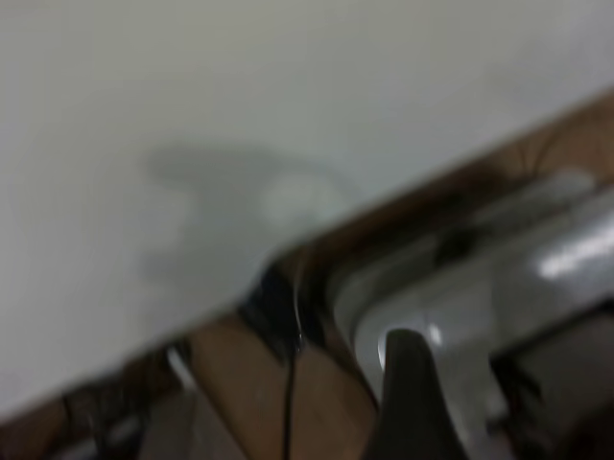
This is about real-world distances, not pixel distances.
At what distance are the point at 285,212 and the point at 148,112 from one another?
0.13m

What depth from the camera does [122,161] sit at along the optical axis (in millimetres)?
446

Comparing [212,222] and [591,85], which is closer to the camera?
[212,222]

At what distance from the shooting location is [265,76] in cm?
45.5

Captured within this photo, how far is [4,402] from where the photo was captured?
457 millimetres

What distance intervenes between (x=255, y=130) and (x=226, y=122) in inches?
0.90

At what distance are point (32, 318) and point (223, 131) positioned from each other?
0.20 metres

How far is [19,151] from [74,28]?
99 millimetres

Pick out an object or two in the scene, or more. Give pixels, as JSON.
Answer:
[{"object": "brown floor", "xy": [259, 393]}, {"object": "black cable", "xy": [290, 383]}]

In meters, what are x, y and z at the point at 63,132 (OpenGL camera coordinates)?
(-0.184, 0.077, -0.438)

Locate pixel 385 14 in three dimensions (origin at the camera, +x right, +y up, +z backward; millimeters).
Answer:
(56, 175, -463)

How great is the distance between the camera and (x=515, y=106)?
0.49 m

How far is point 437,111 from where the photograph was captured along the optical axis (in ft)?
1.57

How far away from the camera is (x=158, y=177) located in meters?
0.45

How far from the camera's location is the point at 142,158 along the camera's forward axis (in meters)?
0.45

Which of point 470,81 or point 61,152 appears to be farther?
point 470,81

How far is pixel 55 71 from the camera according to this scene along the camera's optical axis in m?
0.43
